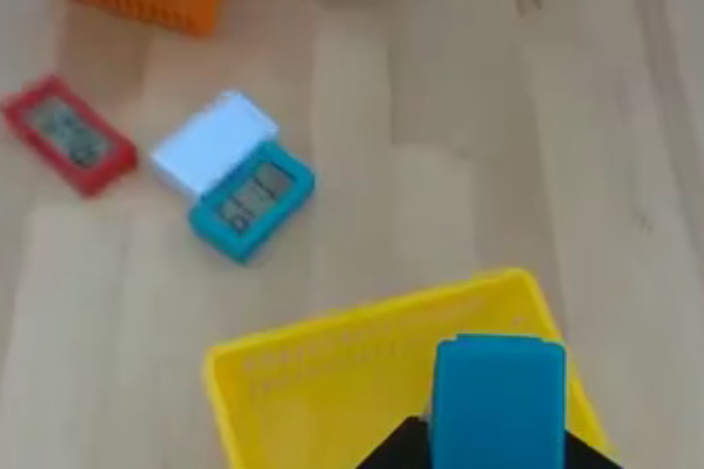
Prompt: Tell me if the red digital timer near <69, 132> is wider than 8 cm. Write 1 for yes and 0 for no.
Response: 0

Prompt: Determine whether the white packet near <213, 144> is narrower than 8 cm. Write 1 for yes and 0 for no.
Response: 1

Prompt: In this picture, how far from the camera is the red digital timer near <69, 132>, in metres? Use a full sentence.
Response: The depth of the red digital timer near <69, 132> is 0.344 m.

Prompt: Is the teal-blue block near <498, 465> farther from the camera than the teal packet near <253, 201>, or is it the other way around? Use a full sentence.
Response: Comparing how far the teal-blue block near <498, 465> and the teal packet near <253, 201> are from the camera, the farther is the teal packet.

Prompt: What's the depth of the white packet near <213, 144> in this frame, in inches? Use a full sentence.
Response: From the viewpoint of this photo, the white packet near <213, 144> is 14.0 in away.

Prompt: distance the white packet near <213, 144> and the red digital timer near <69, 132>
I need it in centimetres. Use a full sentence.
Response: The distance of the white packet near <213, 144> from the red digital timer near <69, 132> is about 7.2 cm.

